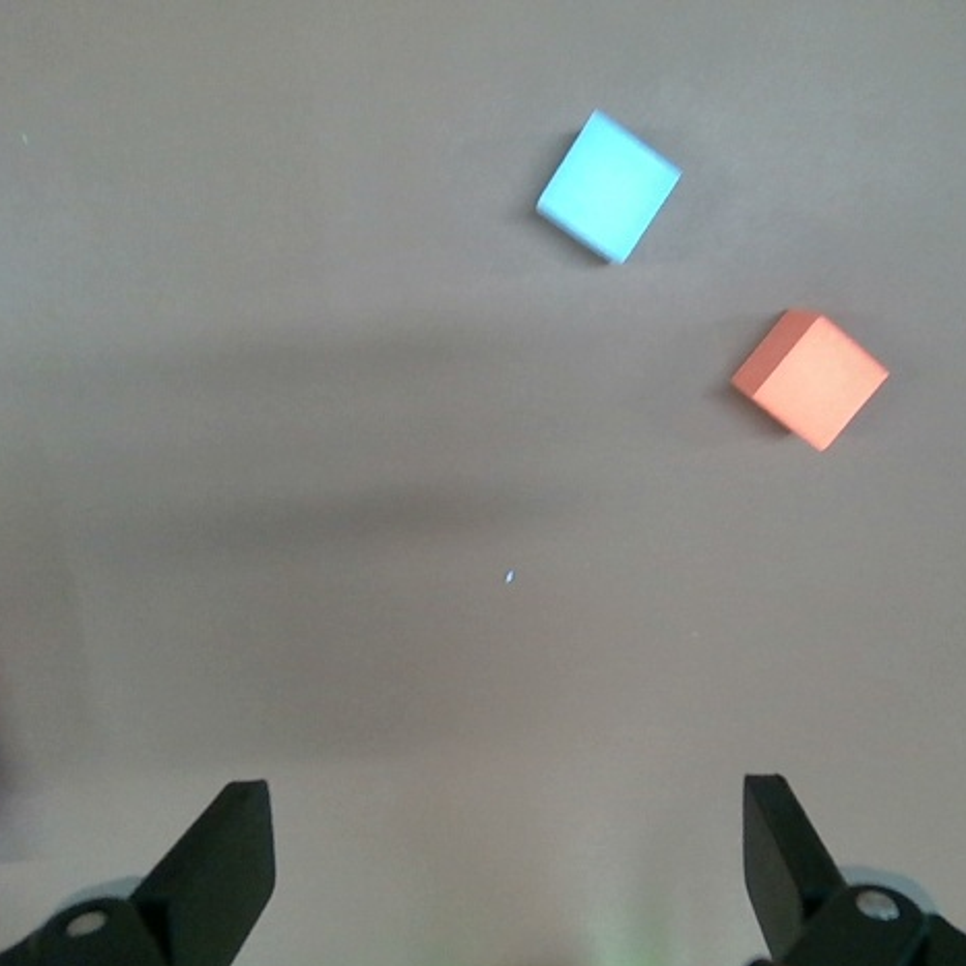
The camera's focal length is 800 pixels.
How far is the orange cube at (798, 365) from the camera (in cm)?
52.6
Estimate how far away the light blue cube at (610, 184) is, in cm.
43.4
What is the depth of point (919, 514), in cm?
58.1
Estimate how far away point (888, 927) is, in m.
0.100
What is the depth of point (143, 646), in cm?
58.4
